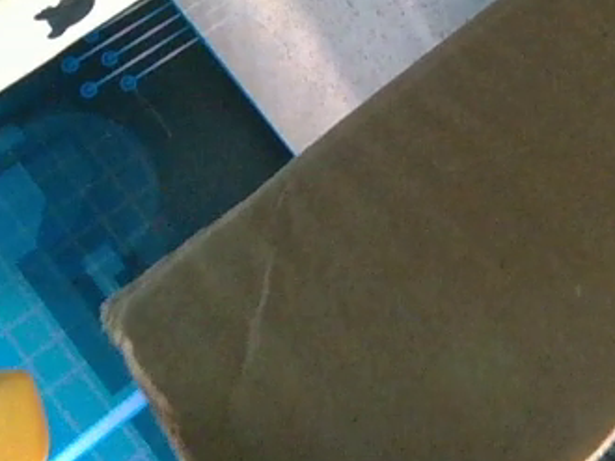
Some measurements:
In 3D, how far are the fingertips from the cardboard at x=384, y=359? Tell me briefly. The Euclidean distance from the gripper fingertips to the cardboard at x=384, y=359 is 1.0 centimeters.
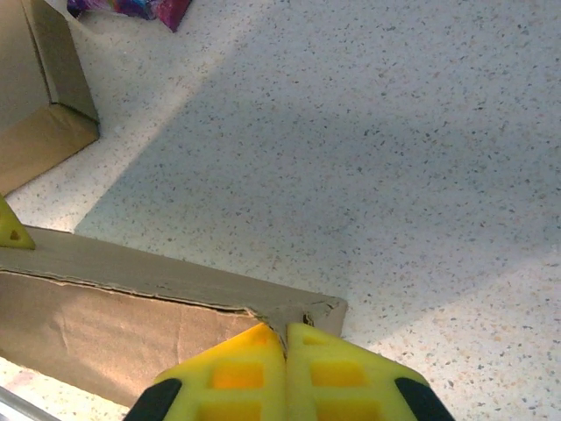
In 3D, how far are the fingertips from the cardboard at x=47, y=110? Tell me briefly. The Euclidean distance from the gripper fingertips to the cardboard at x=47, y=110 is 34.3 centimeters.
